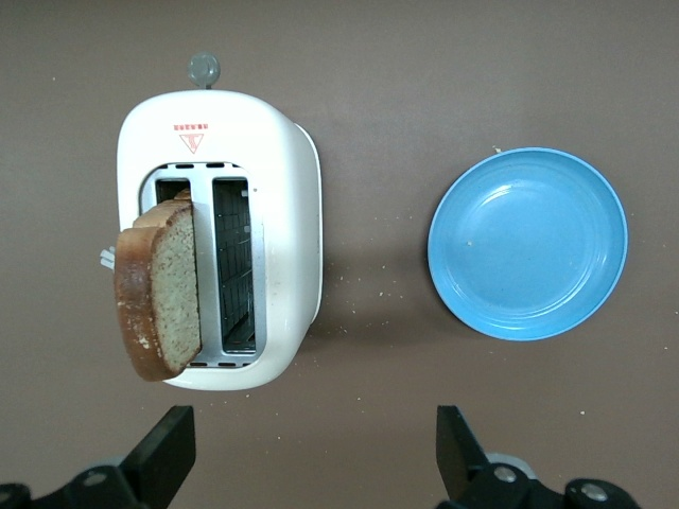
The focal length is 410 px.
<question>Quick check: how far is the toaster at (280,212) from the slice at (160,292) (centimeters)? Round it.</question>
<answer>10 centimeters</answer>
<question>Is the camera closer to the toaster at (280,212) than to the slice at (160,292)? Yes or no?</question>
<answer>No</answer>
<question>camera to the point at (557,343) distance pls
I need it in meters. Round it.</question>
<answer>0.46 meters</answer>
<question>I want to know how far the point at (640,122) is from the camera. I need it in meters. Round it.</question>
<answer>0.41 meters</answer>
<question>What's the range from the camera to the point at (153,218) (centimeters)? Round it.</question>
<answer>25 centimeters</answer>
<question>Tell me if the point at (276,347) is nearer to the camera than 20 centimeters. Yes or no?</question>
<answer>No</answer>
